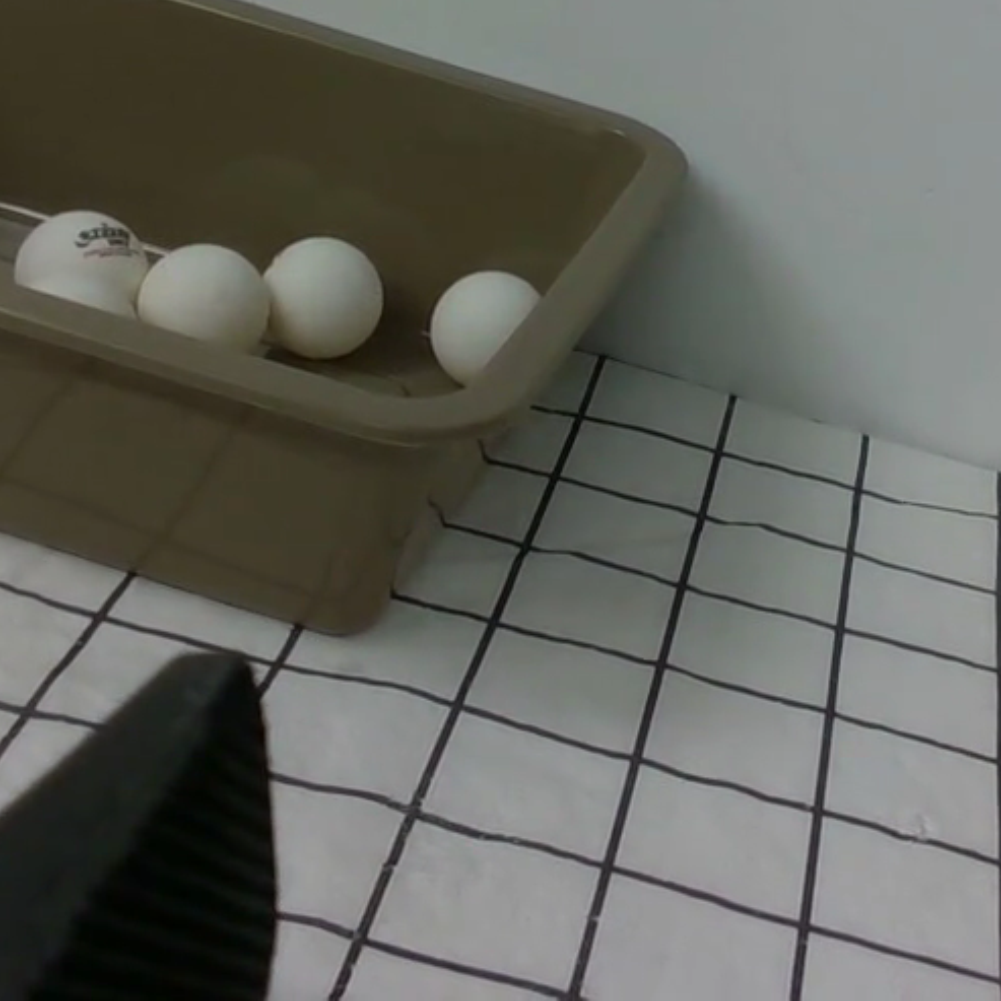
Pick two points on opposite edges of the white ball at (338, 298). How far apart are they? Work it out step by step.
Real size ≈ 3.6 cm
Edges: (271, 298), (382, 298)
Apparent size = 382 - 271 = 111 px
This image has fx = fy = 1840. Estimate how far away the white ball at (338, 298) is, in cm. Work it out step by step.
Distance from the camera = focal length · real size / apparent size = 1840 · 3.6 / 111 = 59.7 cm
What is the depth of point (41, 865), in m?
0.09
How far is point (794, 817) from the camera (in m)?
0.47
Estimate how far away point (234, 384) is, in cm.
42.7
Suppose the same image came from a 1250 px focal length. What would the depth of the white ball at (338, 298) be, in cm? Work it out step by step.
Distance from the camera = focal length · real size / apparent size = 1250 · 3.6 / 111 = 40.5 cm
